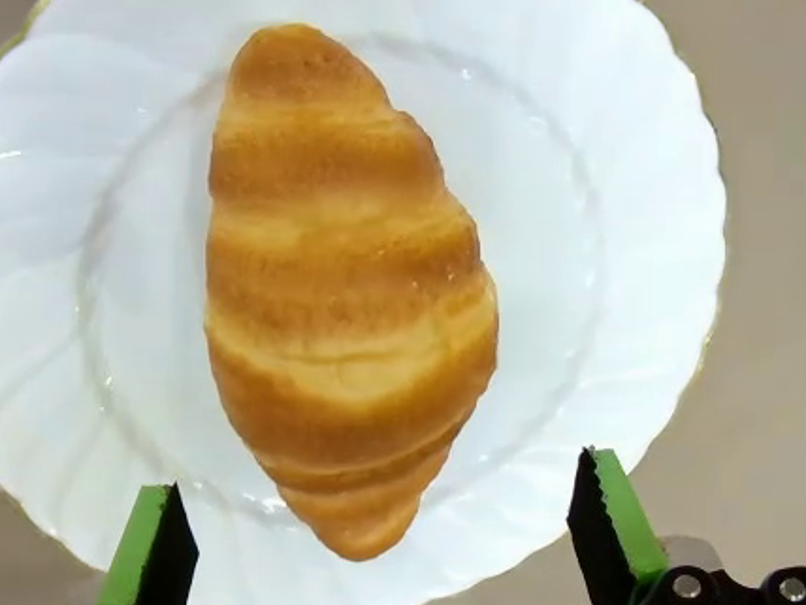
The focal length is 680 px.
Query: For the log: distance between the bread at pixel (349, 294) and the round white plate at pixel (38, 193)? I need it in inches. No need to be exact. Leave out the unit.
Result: 3
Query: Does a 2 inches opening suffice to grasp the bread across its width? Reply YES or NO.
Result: NO
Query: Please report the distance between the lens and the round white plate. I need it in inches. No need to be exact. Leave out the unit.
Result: 6
